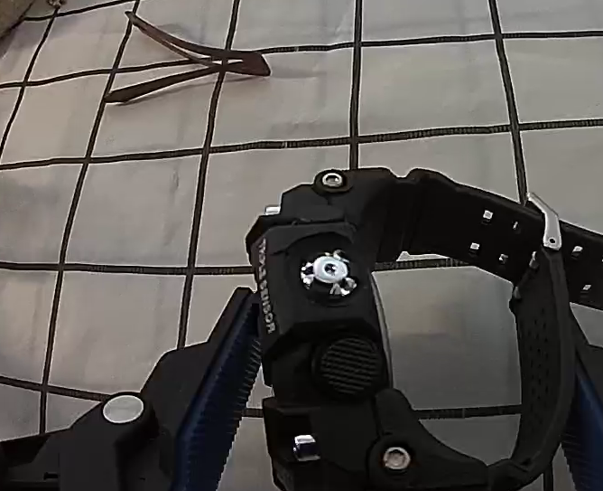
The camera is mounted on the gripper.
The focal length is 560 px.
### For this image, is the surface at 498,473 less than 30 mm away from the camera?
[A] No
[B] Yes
[A] No

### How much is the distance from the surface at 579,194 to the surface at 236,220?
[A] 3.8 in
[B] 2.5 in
[A] 3.8 in

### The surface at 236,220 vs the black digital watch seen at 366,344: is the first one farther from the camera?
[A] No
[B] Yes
[B] Yes

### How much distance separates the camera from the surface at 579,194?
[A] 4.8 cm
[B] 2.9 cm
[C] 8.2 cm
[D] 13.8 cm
[D] 13.8 cm

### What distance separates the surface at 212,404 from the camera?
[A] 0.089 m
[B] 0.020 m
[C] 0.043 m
[A] 0.089 m

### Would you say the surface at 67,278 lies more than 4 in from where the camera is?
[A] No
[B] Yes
[B] Yes

